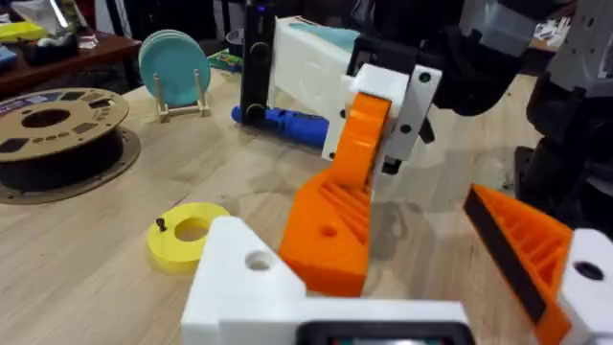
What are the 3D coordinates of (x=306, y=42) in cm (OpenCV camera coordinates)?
(0.3, -11.3, 29.6)

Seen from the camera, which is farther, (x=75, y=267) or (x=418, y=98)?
(x=75, y=267)

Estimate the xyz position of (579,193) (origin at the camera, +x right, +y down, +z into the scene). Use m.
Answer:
(0.307, 0.019, 0.387)

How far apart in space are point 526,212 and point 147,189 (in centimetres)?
41.7

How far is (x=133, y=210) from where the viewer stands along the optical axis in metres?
0.416

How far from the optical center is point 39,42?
107.5 cm

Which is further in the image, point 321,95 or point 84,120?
point 84,120

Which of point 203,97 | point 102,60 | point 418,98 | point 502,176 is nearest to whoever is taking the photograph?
point 418,98

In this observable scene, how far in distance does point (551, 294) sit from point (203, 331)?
131 mm

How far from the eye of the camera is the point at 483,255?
37.3cm

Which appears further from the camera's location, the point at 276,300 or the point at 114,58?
the point at 114,58

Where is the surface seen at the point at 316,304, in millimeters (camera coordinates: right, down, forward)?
(4, 40, 108)

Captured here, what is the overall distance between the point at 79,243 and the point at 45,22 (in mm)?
1392

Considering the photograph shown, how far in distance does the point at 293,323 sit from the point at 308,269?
0.039 m

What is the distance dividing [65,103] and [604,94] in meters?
0.643

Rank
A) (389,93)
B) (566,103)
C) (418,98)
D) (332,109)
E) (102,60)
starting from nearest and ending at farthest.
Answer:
(389,93) < (418,98) < (332,109) < (566,103) < (102,60)

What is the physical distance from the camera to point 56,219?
1.316ft

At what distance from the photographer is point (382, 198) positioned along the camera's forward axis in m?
0.445

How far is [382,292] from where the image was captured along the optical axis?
1.092 feet

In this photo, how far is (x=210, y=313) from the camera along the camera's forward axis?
10.9 centimetres

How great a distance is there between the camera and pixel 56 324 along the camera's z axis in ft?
0.982

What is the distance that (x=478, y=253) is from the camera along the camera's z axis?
37.4cm

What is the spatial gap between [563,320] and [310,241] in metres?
0.098
